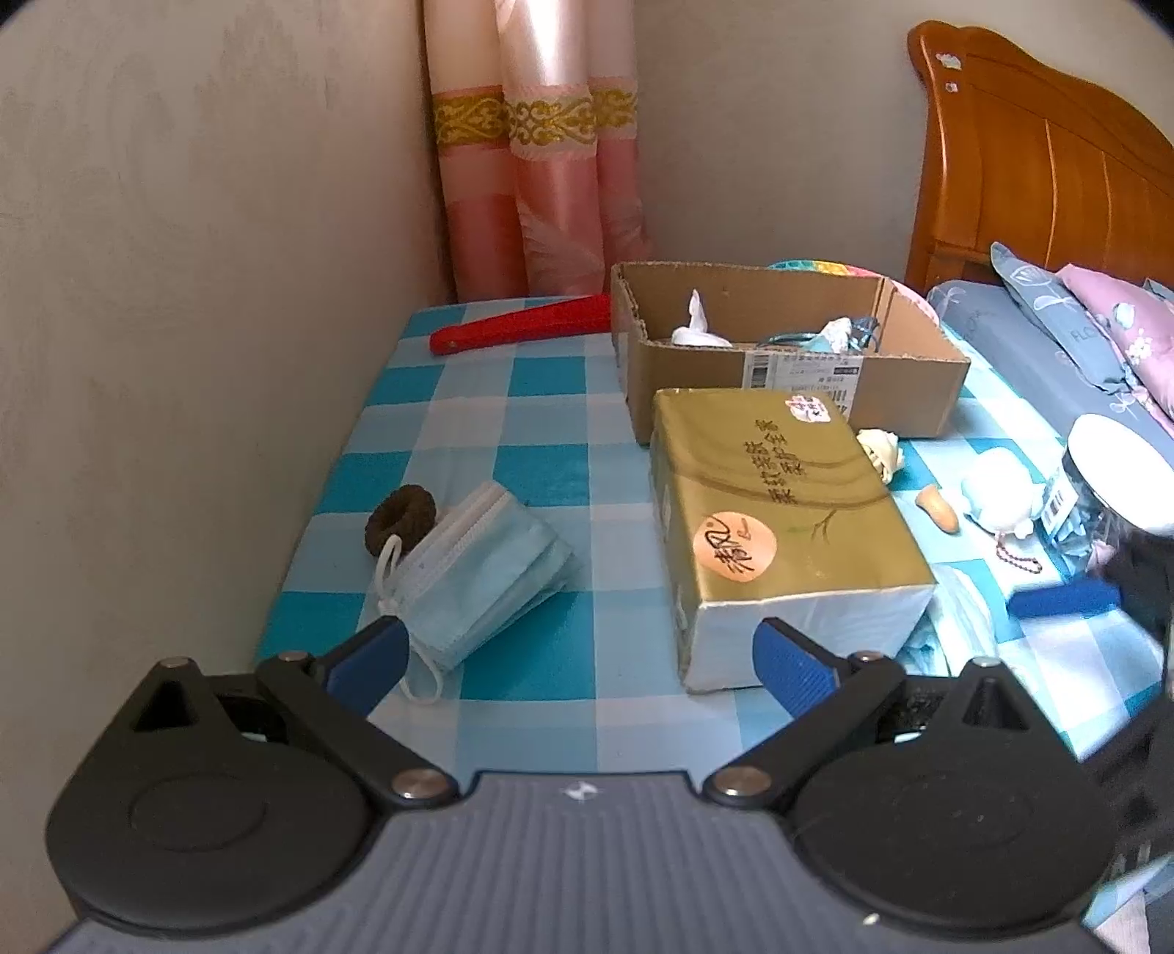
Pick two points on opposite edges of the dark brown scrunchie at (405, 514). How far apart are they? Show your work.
Actual size ≈ 4.3 cm
Opposite edges: (369, 553), (429, 492)
Apparent size = sqrt((429 - 369)^2 + (553 - 492)^2) = 86 px
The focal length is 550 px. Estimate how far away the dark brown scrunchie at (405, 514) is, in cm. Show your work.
Depth = focal length * actual size / apparent size = 550 * 4.3 / 86 = 27.5 cm
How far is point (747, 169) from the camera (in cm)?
98.3
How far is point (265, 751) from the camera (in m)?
0.06
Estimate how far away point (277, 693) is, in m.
0.08
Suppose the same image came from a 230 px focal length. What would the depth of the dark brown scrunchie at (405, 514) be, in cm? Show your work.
Depth = focal length * actual size / apparent size = 230 * 4.3 / 86 = 11.5 cm
